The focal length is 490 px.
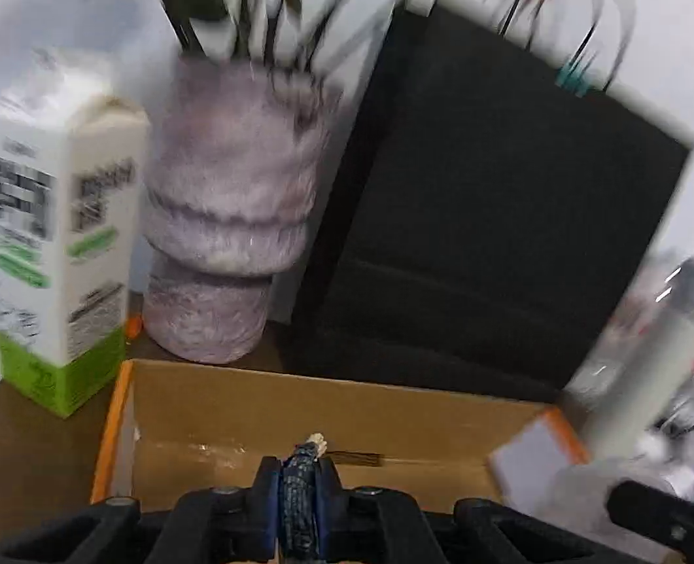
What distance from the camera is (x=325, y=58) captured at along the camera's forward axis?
37.8 centimetres

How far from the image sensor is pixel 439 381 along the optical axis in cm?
40.8

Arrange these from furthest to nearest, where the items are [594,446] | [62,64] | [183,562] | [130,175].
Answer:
[594,446], [130,175], [62,64], [183,562]

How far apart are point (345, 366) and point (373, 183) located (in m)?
0.151

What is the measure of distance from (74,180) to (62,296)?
69 mm

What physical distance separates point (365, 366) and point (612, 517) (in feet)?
0.800

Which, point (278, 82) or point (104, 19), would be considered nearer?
point (278, 82)

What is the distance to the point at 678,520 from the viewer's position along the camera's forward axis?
130 mm

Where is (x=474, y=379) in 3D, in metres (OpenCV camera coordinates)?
(0.112, 0.083, 0.412)

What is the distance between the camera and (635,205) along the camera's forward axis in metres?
0.344

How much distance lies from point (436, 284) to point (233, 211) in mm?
160

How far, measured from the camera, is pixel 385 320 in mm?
380

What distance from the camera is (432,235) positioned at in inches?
13.83

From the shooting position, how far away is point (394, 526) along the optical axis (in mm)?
81

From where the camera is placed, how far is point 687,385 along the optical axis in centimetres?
52.7

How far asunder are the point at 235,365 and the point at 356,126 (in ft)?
0.708

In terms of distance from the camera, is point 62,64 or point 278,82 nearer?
point 62,64

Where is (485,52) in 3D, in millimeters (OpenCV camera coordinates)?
(96, -158, 300)

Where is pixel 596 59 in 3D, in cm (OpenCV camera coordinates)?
(24.1, -21.9, 39.1)

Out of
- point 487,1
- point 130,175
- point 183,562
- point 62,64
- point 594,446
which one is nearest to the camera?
point 183,562

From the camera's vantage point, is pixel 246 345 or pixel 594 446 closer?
pixel 246 345

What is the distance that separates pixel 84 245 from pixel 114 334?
0.286 ft

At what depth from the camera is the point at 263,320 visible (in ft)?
1.358
